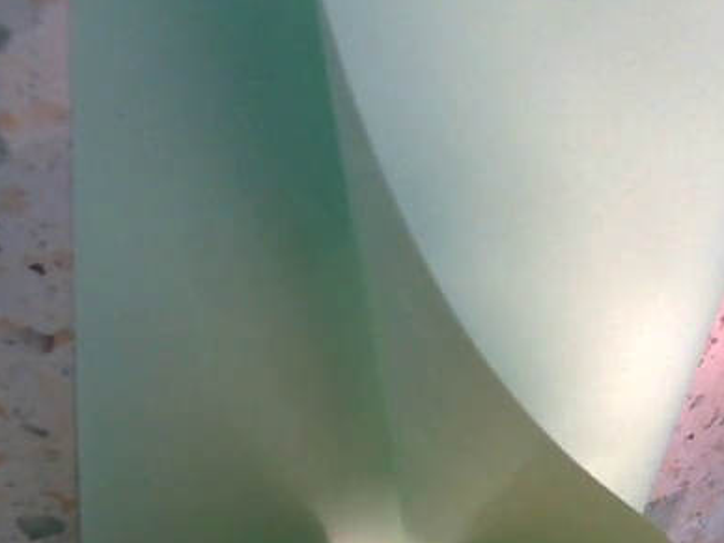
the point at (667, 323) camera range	4.3 in
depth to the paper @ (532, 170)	3.2 in
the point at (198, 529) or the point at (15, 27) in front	the point at (15, 27)
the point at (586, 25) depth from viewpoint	3.1 in
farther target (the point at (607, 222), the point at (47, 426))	the point at (607, 222)
